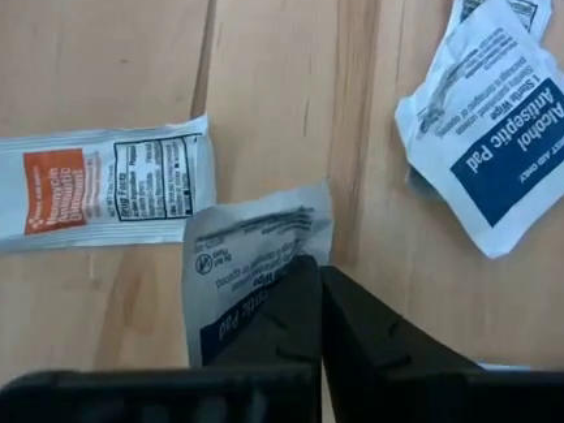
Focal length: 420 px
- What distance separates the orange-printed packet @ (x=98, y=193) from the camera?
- 0.110 metres
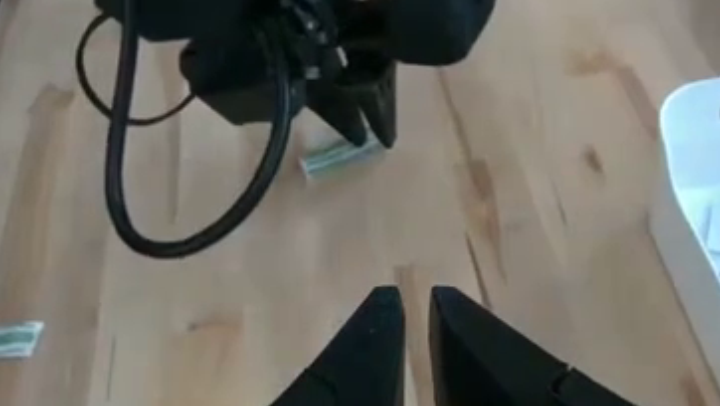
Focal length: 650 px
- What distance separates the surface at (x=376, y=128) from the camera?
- 0.374 metres
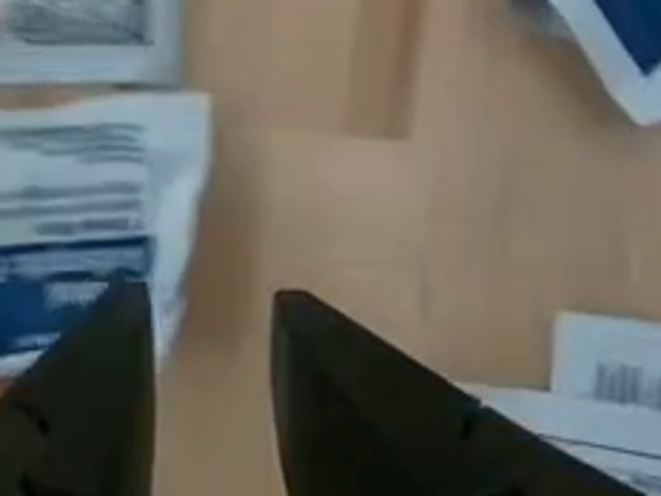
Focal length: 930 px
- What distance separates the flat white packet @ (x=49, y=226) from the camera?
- 0.144 metres
